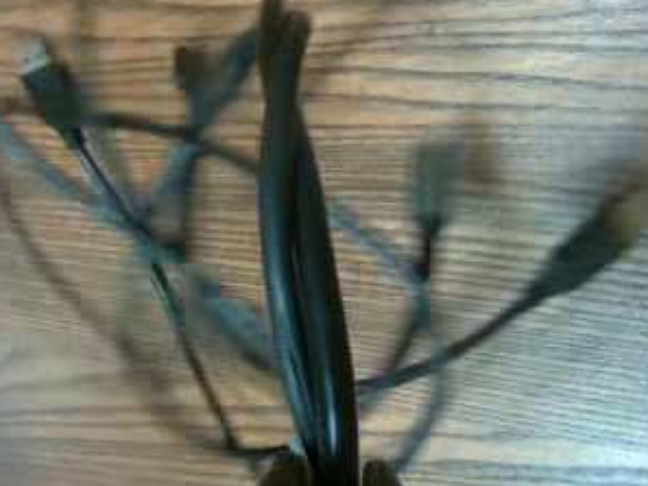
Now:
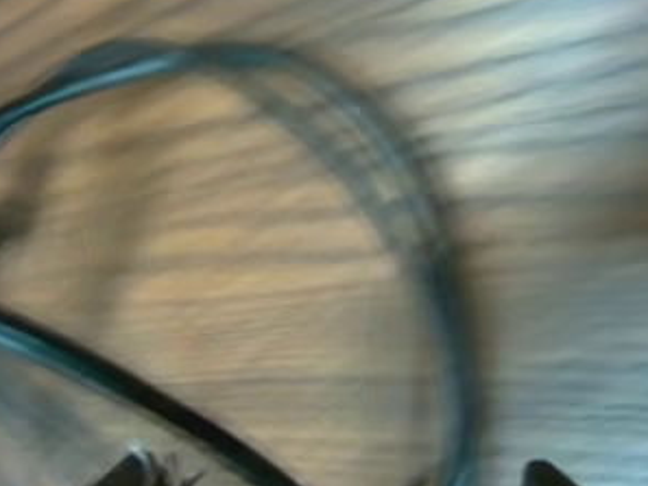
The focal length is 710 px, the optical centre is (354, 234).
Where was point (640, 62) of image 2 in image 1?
[637, 10]
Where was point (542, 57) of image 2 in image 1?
out of view
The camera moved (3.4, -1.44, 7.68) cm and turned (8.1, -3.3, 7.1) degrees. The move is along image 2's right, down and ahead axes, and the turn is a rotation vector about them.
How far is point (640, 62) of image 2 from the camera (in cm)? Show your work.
Match in image 1: (637, 10)
Lens distortion: small
Without the rotation = (637, 10) rotated by (-8.1, 3.3, -7.1) degrees = (650, 77)
Disparity in y = 77 - 62 = 15 px
Pixels from centre = 77 - 234 = -157 px
Depth = (focal length * move down - pixels from centre * move ahead) / disparity = (710 * (-1.44) - (-157) * 7.68) / 15 = (-1022.4 - (-1205.76)) / 15 = 183.36 / 15 = 12.2 cm
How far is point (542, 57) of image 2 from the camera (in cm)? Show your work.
Match in image 1: out of view, so can't triangulate
Depth by eye: about 12.8 cm
